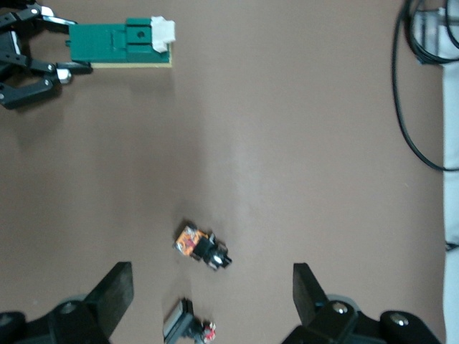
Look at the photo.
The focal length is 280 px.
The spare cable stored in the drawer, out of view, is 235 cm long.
Question: Figure out whether the point seen at x=118, y=41 lies left or right of the hand. Answer in a sentence.
Answer: For alignment with the point seen at x=118, y=41, the direction of travel is left.

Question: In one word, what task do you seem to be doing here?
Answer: Manipulation

Question: How far ahead, along the approach direction, is the point seen at x=118, y=41 from the gripper fingers? Answer in a sentence.
Answer: Counting only the direction the gripper points, the point seen at x=118, y=41 is ahead of the jaw tips by 7.9 inches.

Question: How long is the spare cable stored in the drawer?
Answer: 235 cm

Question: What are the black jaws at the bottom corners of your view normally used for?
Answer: gripping objects

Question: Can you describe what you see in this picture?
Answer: A plain brownish-grey surface is seen from above, with two small multicoloured objects near the bottom centre between black gripper fingers, a black robotic gripper beside a green block-like piece with a white part at the upper left, and black cables at the right edge.

